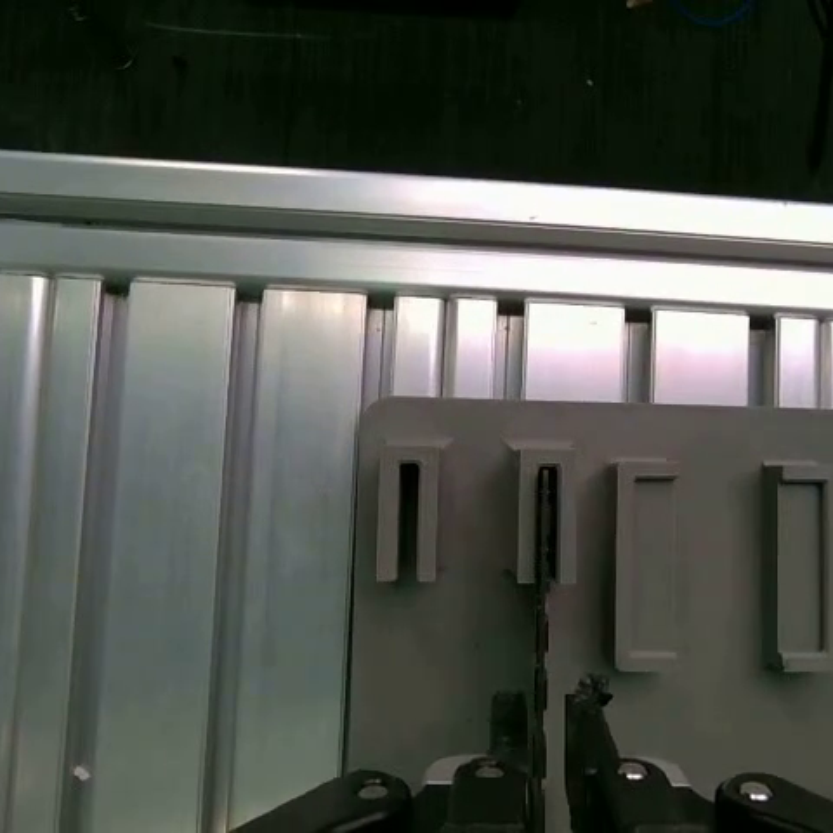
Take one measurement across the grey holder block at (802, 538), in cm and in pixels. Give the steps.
True span ≈ 5.9 cm
Endpoints: (802, 462), (802, 672)
Span in the image = 672 − 462 = 210 px
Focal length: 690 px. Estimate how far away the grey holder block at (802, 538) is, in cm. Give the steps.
Depth = focal length × true span ÷ span in the image = 690 × 5.9 ÷ 210 = 19.4 cm
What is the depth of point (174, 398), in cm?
20.1
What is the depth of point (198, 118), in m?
1.010
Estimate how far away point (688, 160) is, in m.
1.048
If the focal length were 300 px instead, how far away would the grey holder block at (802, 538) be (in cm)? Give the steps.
Depth = focal length × true span ÷ span in the image = 300 × 5.9 ÷ 210 = 8.4 cm
